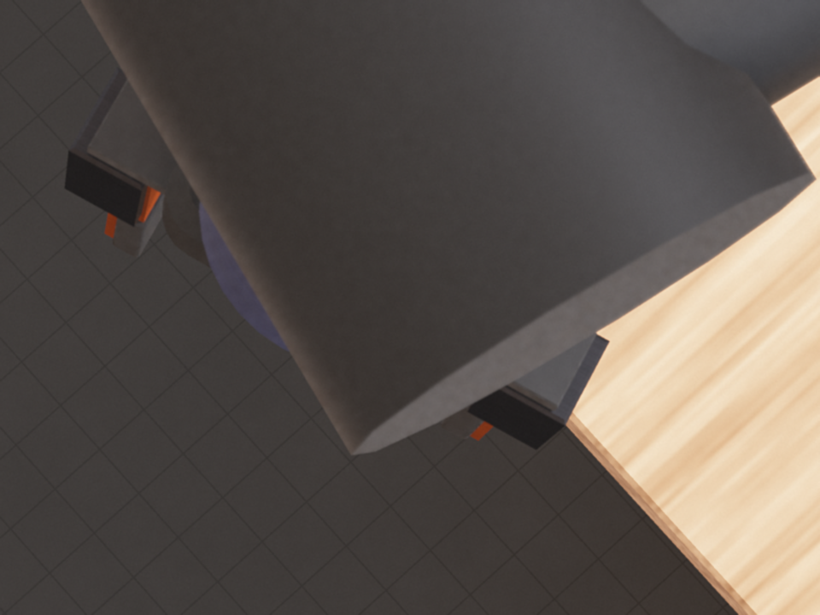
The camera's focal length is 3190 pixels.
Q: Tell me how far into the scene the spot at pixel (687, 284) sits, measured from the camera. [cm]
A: ~107.4 centimeters.
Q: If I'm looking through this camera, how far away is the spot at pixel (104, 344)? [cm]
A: ~188.9 centimeters.
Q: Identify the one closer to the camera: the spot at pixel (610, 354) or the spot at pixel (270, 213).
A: The spot at pixel (270, 213).
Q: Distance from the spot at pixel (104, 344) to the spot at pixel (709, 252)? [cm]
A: ~129.7 centimeters.
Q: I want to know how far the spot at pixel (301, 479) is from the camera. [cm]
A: ~187.9 centimeters.
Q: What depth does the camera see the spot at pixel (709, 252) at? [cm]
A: ~61.5 centimeters.
